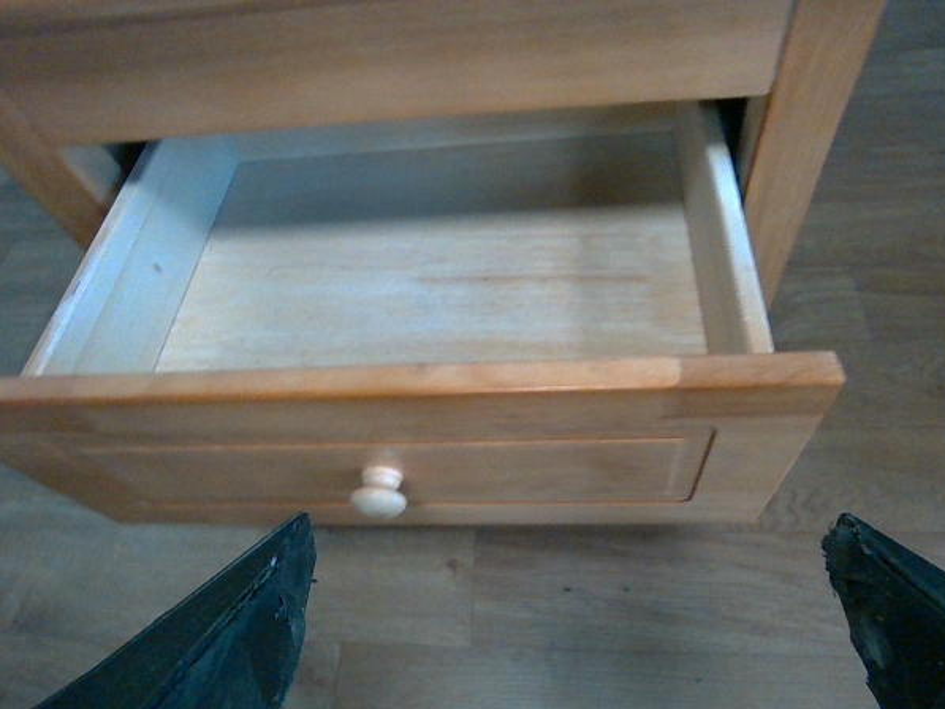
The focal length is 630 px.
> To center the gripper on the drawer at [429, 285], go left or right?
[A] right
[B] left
B
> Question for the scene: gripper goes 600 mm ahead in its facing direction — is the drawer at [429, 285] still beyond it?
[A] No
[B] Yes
A
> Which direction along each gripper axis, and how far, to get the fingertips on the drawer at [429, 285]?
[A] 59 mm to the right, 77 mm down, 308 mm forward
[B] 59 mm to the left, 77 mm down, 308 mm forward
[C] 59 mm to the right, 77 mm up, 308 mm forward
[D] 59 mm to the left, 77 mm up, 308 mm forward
B
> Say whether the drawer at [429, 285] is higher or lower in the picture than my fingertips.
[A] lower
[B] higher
B
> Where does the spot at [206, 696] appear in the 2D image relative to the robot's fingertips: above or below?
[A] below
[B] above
A
